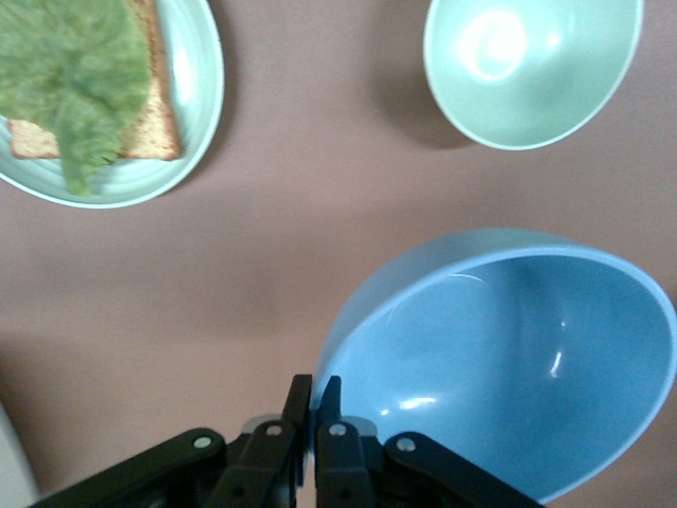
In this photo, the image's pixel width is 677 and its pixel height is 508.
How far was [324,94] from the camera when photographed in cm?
30.8

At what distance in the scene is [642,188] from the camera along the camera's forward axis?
35.3cm

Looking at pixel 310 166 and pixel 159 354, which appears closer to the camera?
pixel 310 166

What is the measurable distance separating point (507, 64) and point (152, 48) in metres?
0.247

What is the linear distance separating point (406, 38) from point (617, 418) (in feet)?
0.881

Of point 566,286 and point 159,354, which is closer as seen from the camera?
point 566,286

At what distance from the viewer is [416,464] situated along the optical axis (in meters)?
0.102

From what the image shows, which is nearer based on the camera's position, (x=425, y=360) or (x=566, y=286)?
(x=566, y=286)

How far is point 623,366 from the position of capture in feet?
0.519

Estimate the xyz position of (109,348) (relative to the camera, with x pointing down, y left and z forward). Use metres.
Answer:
(0.084, 0.218, 0.382)

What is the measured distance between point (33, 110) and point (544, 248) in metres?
0.322

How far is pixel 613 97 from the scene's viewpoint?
323mm

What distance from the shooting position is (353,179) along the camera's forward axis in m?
0.334

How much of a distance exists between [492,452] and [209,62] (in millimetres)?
288

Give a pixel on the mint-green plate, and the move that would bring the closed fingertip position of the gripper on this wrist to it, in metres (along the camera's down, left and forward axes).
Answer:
(196, 95), offset (-0.179, 0.095, 0.129)

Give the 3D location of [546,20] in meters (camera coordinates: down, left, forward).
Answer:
(-0.166, -0.143, 0.283)

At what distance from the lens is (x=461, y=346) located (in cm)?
19.3

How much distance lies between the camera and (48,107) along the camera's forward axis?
27.2 centimetres
